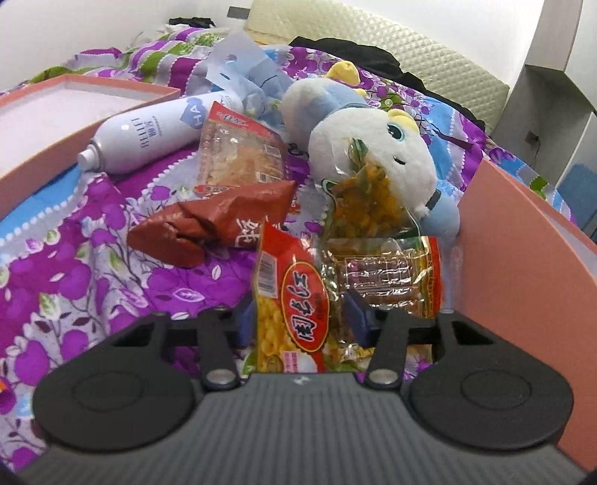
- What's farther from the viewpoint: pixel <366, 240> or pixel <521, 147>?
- Pixel <521, 147>.
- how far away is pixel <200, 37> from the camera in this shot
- 58.7 cm.
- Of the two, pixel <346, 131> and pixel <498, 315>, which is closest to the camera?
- Pixel <498, 315>.
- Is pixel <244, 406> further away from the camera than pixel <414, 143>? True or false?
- False.
